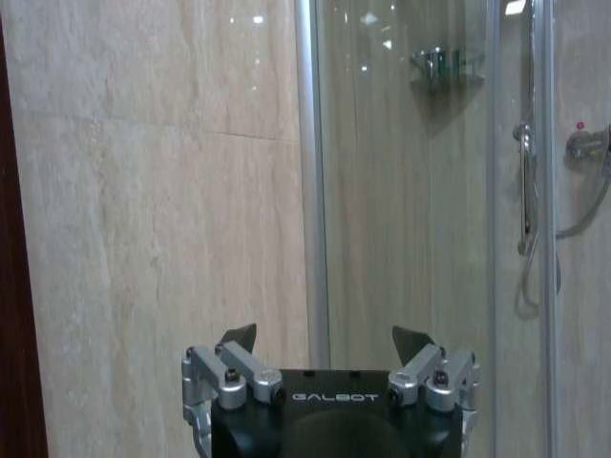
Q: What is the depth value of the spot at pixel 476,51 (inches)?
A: 22.0 in
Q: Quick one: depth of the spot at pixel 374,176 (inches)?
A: 25.9 in
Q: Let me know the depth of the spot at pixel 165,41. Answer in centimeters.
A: 50.6 cm
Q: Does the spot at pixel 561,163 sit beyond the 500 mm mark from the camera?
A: yes
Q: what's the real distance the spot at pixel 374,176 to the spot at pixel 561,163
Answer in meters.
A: 0.874 m
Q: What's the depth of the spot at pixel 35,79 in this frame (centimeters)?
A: 38.5 cm
